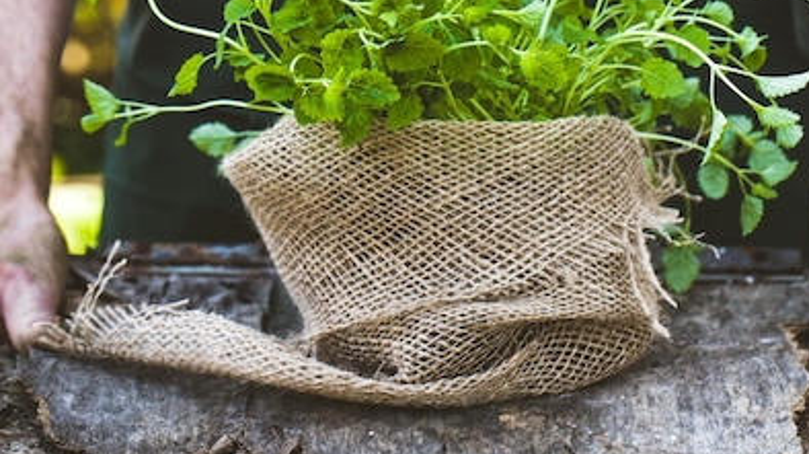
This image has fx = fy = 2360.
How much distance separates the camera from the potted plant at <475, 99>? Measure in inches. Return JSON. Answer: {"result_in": 44.0}
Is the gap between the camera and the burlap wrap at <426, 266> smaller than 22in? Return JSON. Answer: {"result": false}
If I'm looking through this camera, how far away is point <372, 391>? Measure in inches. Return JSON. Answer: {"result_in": 42.9}
